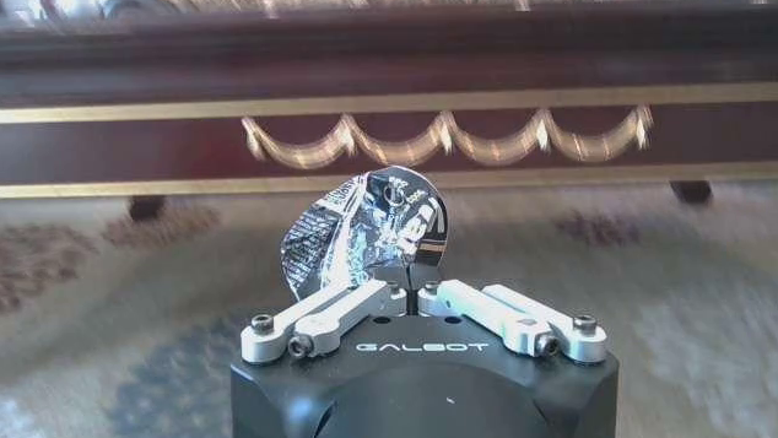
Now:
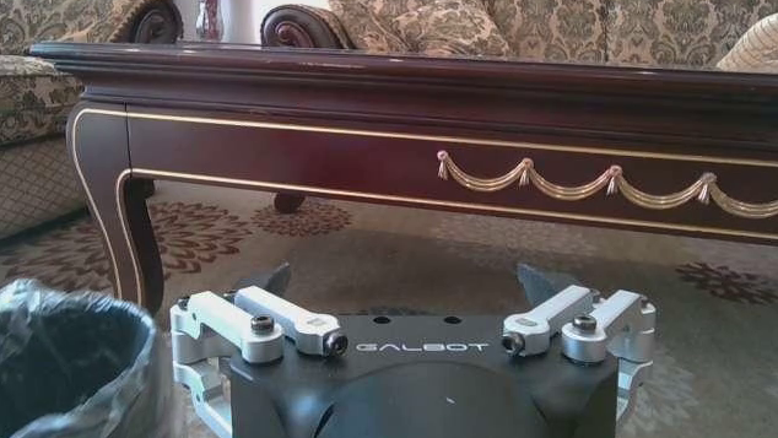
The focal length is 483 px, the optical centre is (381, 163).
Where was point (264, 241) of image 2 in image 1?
[111, 258]
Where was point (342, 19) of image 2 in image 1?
[196, 2]
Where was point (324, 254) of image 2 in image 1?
[183, 263]
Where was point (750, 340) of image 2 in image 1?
[621, 284]
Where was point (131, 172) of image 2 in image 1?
out of view
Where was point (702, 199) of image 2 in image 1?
[546, 144]
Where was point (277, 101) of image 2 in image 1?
[36, 80]
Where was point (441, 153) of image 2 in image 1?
[252, 125]
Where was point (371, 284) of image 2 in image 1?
[234, 288]
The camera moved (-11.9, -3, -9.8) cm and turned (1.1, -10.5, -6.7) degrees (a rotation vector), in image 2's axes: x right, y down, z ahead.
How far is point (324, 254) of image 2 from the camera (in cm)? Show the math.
In image 1: (183, 263)
Lens distortion: small
Corrected for the turn = (183, 263) rotated by (-1.1, 10.5, 6.7) degrees = (269, 249)
Shift in x = 269 - 324 = -55 px
Pixels from centre = 269 - 381 = -112 px
Depth = (focal length * move right - pixels from centre * move ahead) / shift = (483 * (-11.9) - (-112) * (-9.8)) / (-55) = (-5747.7 - 1097.6) / (-55) = -6845.3 / (-55) = 124.5 cm
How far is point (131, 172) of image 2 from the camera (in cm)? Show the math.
In image 1: out of view, so can't triangulate
Depth by eye ≈ 77.9 cm
